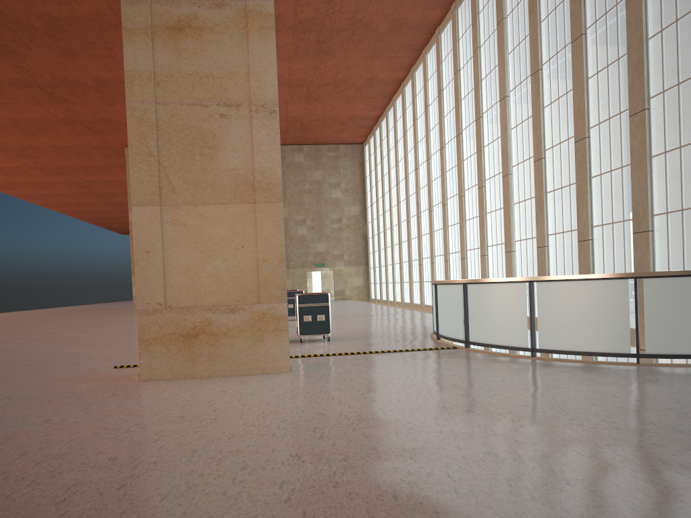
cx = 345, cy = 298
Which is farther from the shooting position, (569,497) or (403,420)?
(403,420)

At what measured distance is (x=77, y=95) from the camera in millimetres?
46444

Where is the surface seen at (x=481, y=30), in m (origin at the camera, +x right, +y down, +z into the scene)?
(6.83, -13.47, 29.98)

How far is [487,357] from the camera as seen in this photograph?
44.2 feet

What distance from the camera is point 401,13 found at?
3462 cm

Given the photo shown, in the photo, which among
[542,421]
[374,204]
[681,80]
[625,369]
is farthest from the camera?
[374,204]

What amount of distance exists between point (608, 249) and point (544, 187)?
5001 mm

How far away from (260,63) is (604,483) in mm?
10348

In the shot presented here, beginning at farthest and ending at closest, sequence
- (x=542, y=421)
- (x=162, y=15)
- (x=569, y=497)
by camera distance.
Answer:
(x=162, y=15)
(x=542, y=421)
(x=569, y=497)

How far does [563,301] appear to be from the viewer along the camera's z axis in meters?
12.4

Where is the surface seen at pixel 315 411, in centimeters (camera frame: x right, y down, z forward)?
(-42, 161, 843)

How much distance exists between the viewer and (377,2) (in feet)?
109

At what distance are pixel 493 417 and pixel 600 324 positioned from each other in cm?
538

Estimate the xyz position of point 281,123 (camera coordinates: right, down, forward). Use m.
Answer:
(-6.15, -16.66, 57.02)

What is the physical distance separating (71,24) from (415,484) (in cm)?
3756

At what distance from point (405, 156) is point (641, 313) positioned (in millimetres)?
31642

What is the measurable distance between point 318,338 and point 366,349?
3.93 metres

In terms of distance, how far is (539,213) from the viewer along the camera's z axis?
24167mm

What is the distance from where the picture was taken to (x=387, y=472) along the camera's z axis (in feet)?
18.4

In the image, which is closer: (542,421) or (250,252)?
(542,421)

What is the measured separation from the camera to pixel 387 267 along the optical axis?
56473 mm

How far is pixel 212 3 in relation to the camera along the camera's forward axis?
1210cm
